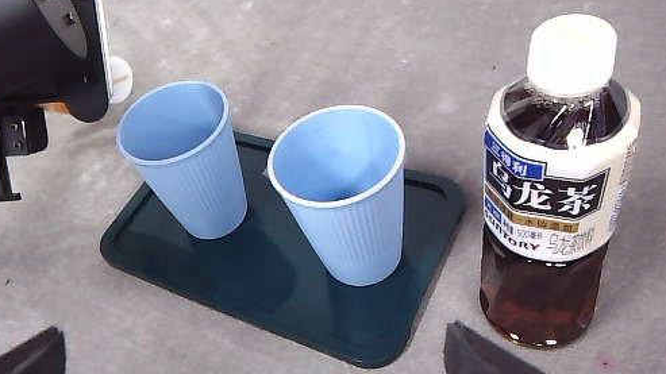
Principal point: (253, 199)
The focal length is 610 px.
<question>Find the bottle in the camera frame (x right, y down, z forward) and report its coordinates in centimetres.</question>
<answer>[12.6, -3.0, 25.1]</answer>
